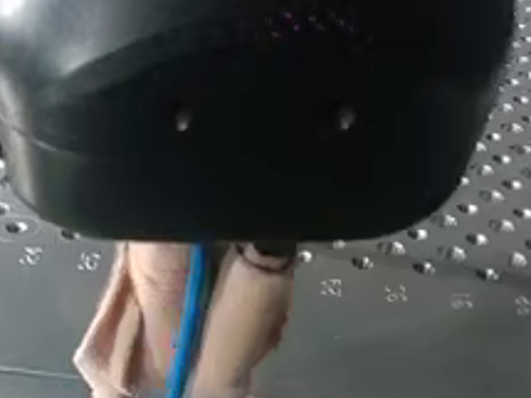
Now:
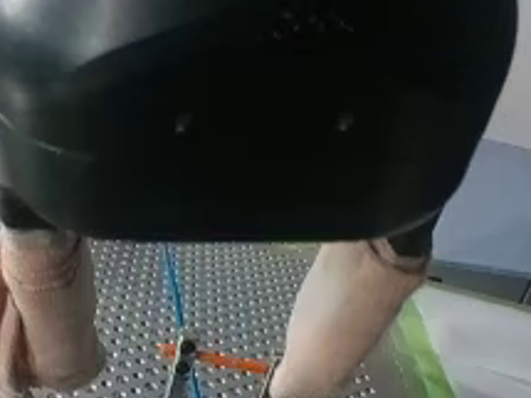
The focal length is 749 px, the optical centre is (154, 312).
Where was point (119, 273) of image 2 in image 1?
out of view
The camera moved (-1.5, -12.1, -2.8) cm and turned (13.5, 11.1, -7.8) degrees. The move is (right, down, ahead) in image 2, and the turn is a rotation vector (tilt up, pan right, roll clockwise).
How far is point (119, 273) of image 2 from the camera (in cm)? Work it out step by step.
Match in image 1: out of view, so can't triangulate
Depth ≈ 66.1 cm
